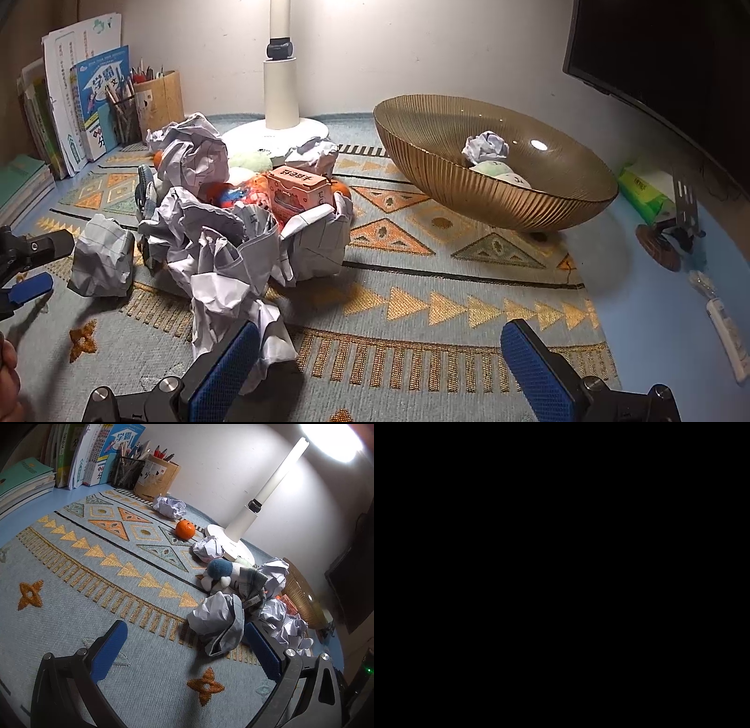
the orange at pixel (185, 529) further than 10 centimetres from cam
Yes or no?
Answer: yes
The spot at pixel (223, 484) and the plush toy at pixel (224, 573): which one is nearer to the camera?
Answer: The closer one is the plush toy at pixel (224, 573).
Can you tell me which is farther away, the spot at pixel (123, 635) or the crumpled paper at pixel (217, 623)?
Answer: I think the crumpled paper at pixel (217, 623).
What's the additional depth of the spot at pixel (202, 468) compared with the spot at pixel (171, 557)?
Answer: Around 9.9 centimetres deeper.
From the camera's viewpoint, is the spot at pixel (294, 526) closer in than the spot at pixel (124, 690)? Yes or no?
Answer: no
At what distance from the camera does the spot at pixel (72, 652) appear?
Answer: It's about 7.8 centimetres away.
